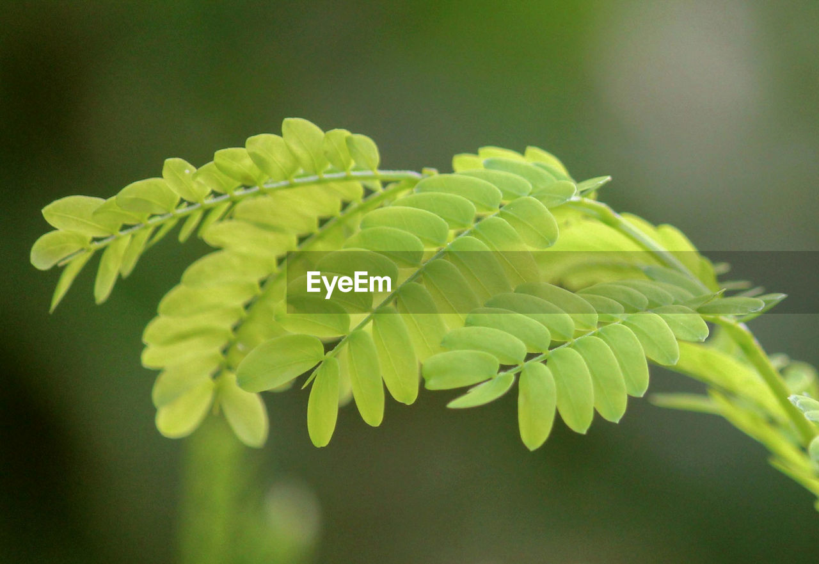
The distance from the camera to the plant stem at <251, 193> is 103 mm.
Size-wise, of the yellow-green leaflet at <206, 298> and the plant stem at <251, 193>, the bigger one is the plant stem.
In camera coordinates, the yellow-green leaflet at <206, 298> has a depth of 116 mm.
